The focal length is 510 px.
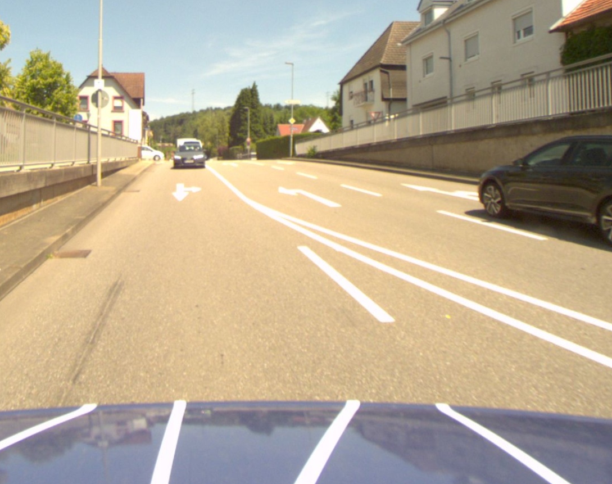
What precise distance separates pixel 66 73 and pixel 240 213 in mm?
33453

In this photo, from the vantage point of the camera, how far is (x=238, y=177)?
21462 millimetres

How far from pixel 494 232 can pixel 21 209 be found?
26.7 ft

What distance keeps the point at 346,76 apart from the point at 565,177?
40.9 m

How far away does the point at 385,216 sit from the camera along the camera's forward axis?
1124 centimetres

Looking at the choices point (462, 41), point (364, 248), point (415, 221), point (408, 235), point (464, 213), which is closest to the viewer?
point (364, 248)

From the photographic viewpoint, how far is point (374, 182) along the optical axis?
18.7 metres

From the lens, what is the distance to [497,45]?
27.5 metres

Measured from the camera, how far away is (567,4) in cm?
2326

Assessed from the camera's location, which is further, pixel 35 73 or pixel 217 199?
pixel 35 73

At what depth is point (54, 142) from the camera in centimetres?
1078

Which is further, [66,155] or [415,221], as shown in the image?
[66,155]

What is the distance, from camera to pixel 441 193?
1533cm

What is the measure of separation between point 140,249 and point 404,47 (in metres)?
38.3

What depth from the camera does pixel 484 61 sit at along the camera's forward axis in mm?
28638

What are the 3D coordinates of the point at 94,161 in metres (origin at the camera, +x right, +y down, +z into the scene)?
(-7.27, -2.67, 16.43)

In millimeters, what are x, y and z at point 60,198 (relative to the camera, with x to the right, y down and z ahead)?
(-5867, -927, 11345)

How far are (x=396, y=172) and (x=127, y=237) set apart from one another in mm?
14938

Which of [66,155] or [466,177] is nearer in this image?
[66,155]

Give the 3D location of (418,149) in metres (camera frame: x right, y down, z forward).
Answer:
(4.37, -3.86, 22.26)

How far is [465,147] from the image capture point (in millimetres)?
18919

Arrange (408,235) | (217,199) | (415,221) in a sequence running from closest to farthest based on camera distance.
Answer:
1. (408,235)
2. (415,221)
3. (217,199)

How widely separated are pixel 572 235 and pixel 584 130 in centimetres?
570
